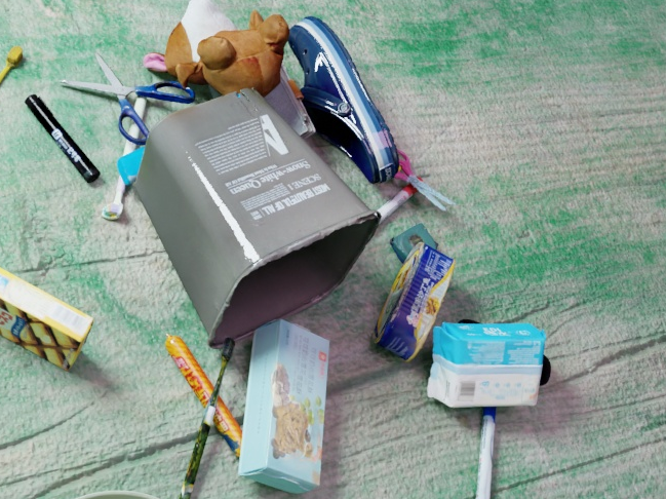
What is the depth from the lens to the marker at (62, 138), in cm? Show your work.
Edges: (28, 96), (95, 180)
Physical size across the line of sight: about 13.0 cm
Size in the image = sqrt((95 - 28)^2 + (180 - 96)^2) = 107 px
Focal length: about 940 px
Depth = focal length * physical size / size in the image = 940 * 13.0 / 107 = 114.2 cm
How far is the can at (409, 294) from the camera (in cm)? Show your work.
Edges: (437, 250), (392, 353)
Physical size across the line of sight: about 13.7 cm
Size in the image = sqrt((437 - 392)^2 + (353 - 250)^2) = 112 px
Depth = focal length * physical size / size in the image = 940 * 13.7 / 112 = 115.0 cm
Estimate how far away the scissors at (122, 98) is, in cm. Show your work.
Edges: (63, 80), (139, 145)
Physical size across the line of sight: about 12.5 cm
Size in the image = sqrt((139 - 63)^2 + (145 - 80)^2) = 100 px
Depth = focal length * physical size / size in the image = 940 * 12.5 / 100 = 117.5 cm
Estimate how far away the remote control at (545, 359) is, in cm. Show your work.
Edges: (465, 318), (547, 383)
Physical size across the line of sight: about 13.0 cm
Size in the image = sqrt((547 - 465)^2 + (383 - 318)^2) = 105 px
Depth = focal length * physical size / size in the image = 940 * 13.0 / 105 = 116.4 cm
